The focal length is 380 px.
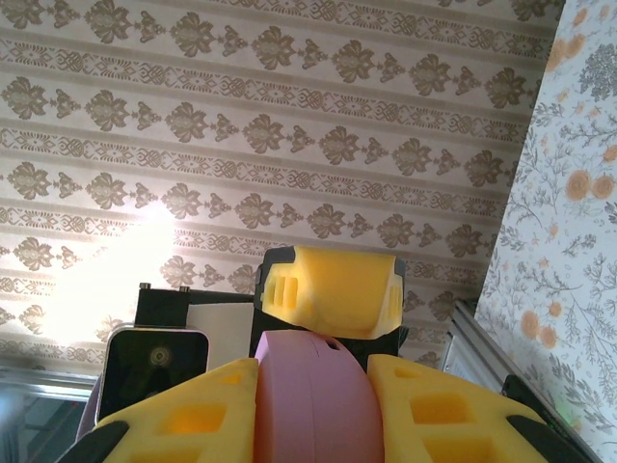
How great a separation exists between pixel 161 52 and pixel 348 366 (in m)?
0.683

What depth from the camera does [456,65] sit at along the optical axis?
64.3 cm

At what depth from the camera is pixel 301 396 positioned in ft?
0.226

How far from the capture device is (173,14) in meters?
0.606

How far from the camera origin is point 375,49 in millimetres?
633

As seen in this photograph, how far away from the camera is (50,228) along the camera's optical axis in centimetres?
70.0

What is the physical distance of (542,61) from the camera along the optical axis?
0.643 m

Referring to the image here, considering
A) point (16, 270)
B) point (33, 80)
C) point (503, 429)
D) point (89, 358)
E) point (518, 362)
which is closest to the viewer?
point (503, 429)

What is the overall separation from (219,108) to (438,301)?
1.837 ft

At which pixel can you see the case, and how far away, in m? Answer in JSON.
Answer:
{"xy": [313, 400], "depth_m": 0.068}

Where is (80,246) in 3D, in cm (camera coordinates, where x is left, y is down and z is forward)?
(44.0, 2.9, 71.1)

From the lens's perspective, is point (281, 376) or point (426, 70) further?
point (426, 70)

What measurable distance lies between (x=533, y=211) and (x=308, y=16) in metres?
0.471

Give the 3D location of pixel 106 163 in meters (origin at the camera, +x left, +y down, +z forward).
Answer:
(0.367, -0.121, 0.669)

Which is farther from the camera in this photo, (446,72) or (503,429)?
(446,72)

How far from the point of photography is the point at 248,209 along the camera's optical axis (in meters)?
0.702

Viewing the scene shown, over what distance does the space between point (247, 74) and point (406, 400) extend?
65.3 cm

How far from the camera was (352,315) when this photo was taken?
10.7 cm
